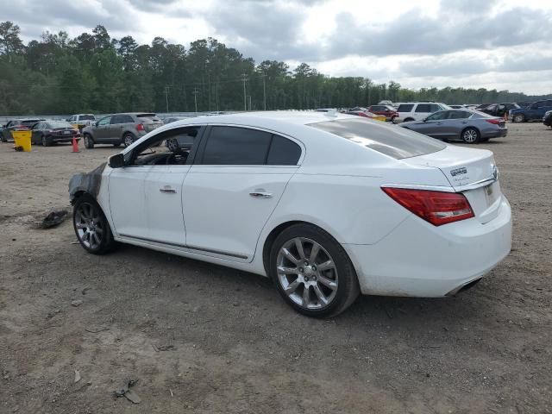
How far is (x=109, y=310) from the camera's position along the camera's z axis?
4.11 m

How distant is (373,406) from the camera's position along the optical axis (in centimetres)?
273

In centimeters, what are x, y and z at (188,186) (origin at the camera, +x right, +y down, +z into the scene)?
(-81, -19, 439)

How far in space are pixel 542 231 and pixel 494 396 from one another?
387cm

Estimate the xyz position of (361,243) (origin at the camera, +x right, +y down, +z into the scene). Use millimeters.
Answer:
(610, 260, 3352)

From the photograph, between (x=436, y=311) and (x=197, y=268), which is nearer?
(x=436, y=311)

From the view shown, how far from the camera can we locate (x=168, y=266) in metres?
5.15

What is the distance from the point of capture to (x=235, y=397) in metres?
2.87

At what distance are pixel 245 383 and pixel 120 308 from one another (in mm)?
1663

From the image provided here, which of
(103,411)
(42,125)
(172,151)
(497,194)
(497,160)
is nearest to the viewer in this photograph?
(103,411)

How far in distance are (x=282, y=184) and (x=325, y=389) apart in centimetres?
157

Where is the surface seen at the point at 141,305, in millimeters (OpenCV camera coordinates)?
(-1195, 880, 4203)

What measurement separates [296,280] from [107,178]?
8.81 ft

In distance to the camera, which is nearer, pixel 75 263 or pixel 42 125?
pixel 75 263

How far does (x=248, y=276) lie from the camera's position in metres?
4.79

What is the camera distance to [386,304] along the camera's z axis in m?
4.02

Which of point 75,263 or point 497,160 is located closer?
point 75,263

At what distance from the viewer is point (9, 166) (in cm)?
1606

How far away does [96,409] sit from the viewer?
279 cm

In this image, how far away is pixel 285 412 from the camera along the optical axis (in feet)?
8.88

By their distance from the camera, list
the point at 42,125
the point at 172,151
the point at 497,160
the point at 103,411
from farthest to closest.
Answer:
the point at 42,125
the point at 497,160
the point at 172,151
the point at 103,411

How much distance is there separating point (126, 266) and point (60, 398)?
2.38 m

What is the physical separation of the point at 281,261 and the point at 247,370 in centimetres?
97
